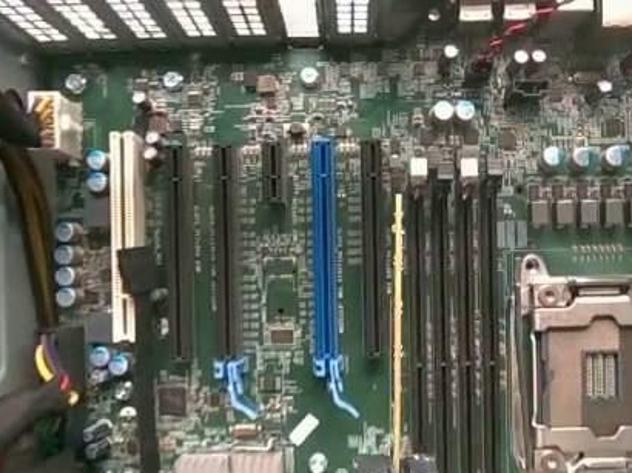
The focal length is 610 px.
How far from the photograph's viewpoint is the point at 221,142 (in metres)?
0.266

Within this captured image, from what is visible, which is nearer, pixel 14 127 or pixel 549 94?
pixel 14 127

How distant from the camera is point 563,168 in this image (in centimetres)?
25.5

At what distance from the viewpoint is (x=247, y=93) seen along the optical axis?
26.7 cm

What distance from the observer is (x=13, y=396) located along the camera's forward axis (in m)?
0.201

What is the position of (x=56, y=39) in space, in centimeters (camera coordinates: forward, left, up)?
(25.8, 10.5, 8.0)

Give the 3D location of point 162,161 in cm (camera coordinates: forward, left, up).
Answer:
(26.2, 6.4, 3.1)

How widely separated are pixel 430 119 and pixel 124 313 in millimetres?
151

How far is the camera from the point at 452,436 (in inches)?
9.72

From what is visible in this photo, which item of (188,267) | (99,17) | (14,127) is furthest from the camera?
(188,267)

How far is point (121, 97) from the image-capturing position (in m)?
0.270

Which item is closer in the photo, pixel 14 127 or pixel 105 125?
pixel 14 127

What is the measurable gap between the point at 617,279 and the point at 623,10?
106mm

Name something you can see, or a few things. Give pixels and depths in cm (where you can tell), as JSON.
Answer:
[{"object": "ram", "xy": [398, 335]}, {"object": "empty processor socket", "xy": [600, 365], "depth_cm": 24.6}]

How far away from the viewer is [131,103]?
0.269 meters

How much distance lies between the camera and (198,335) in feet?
0.855

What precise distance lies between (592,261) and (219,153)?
0.164 meters

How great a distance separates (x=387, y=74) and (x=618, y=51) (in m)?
0.099
